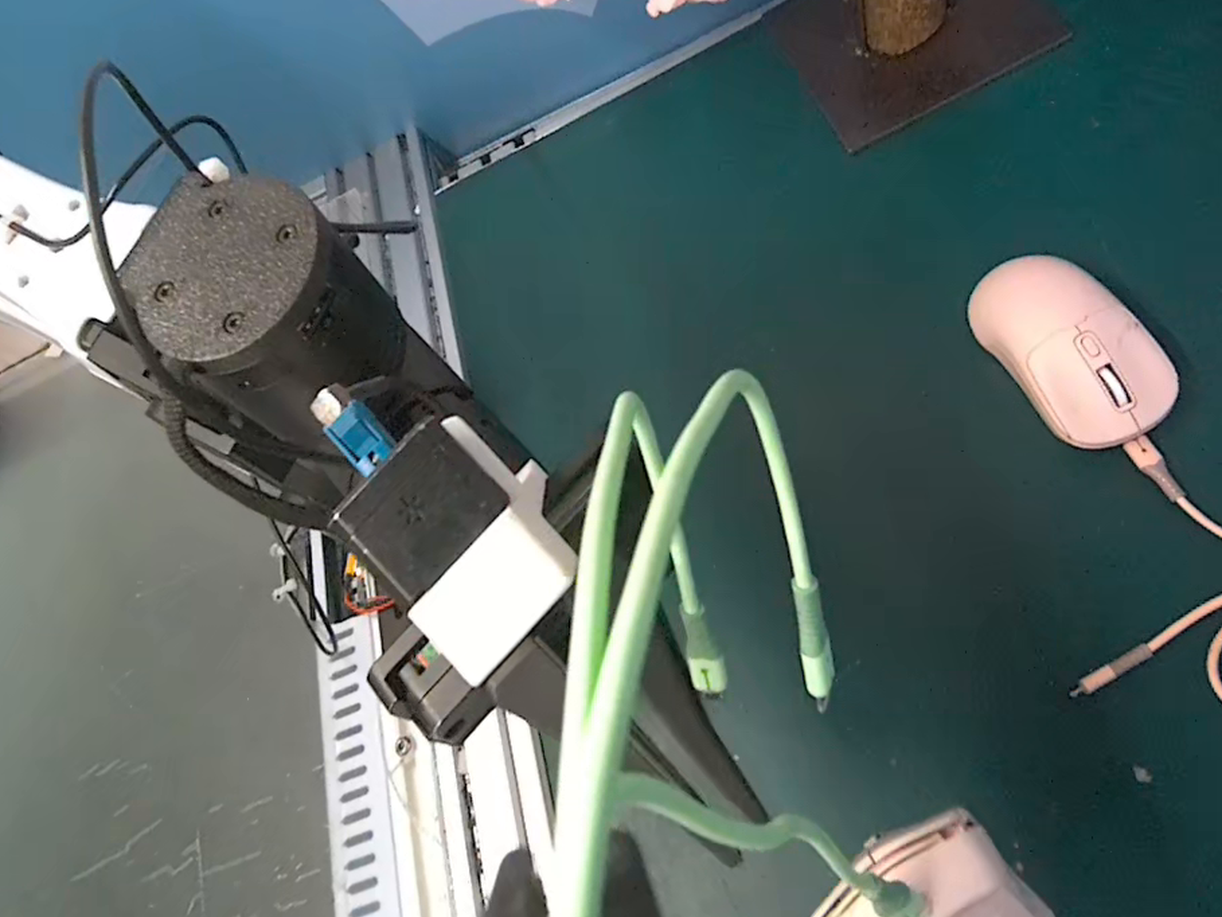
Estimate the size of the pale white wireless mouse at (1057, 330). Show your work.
Physical size: about 10.3 cm
Edges: (1003, 263), (1141, 432)
Apparent size = sqrt((1141 - 1003)^2 + (432 - 263)^2) = 218 px
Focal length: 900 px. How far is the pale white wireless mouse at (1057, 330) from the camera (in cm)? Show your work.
Distance from the camera = focal length * physical size / apparent size = 900 * 10.3 / 218 = 42.5 cm
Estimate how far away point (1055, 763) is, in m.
0.399
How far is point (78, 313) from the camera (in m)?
0.329
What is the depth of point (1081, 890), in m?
0.377
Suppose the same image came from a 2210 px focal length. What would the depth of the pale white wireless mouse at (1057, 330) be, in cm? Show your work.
Distance from the camera = focal length * physical size / apparent size = 2210 * 10.3 / 218 = 104.4 cm
